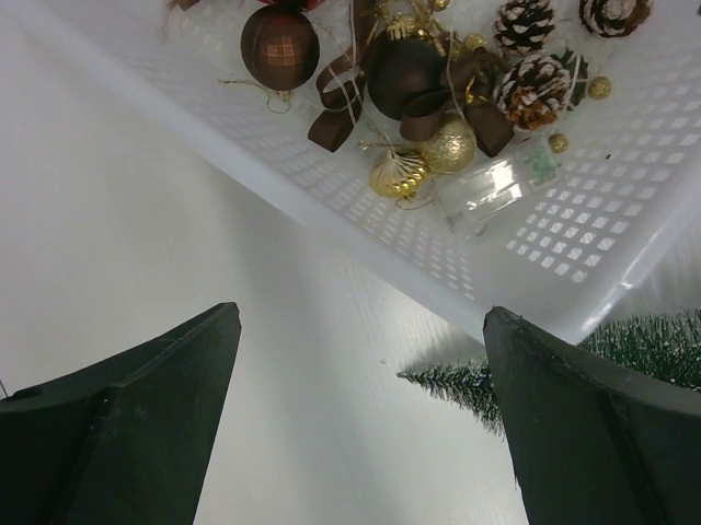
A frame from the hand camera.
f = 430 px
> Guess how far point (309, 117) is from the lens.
294 mm.
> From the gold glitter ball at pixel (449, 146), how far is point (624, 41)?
137 mm.
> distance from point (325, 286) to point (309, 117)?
119 mm.
